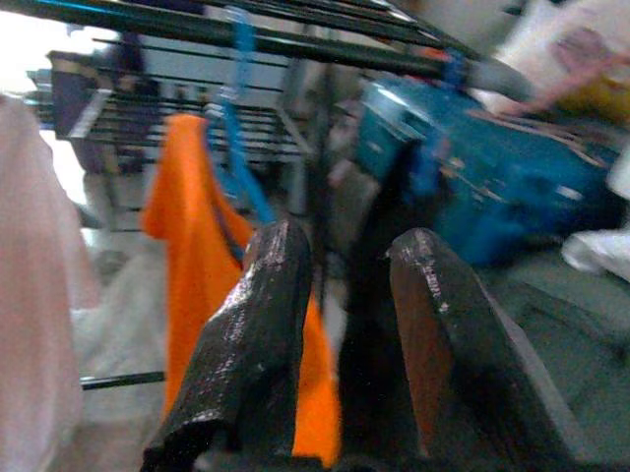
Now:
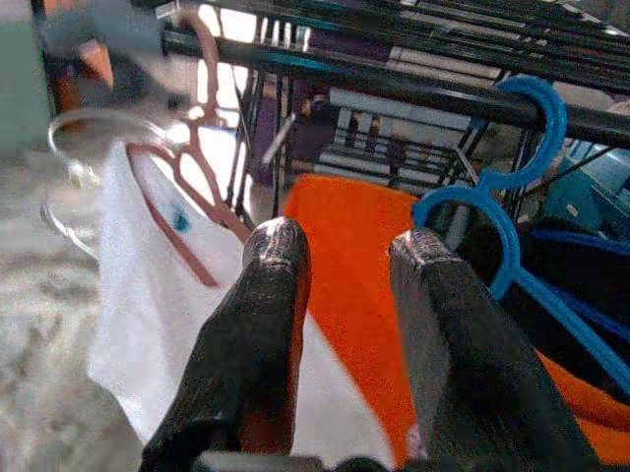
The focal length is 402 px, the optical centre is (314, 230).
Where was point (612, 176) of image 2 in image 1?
[394, 111]
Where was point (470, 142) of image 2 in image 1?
[285, 97]
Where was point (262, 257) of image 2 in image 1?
on the gripper
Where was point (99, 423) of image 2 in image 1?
out of view
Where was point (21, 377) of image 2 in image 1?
out of view
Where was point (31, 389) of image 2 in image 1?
out of view
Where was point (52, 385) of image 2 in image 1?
out of view
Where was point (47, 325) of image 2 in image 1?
out of view
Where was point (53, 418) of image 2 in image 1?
out of view
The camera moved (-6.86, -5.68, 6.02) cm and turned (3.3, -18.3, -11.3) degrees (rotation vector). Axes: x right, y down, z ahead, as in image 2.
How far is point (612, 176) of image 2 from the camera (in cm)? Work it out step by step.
In image 1: (394, 111)
Lens distortion: small
Without the rotation = (394, 111) rotated by (-3.3, 18.3, 11.3) degrees = (562, 155)
Parallax in x = 562 − 612 = -50 px
Pixels from centre = 562 − 314 = 248 px
Depth = (focal length × move right − pixels from centre × move ahead) / parallax = (402 × (-6.86) − 248 × 6.02) / (-50) = (-2757.72 − 1492.96) / (-50) = -4250.68 / (-50) = 85.0 cm
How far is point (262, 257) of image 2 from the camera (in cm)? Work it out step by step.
In image 1: it moves with the camera, so can't triangulate
Depth ≈ 7.7 cm
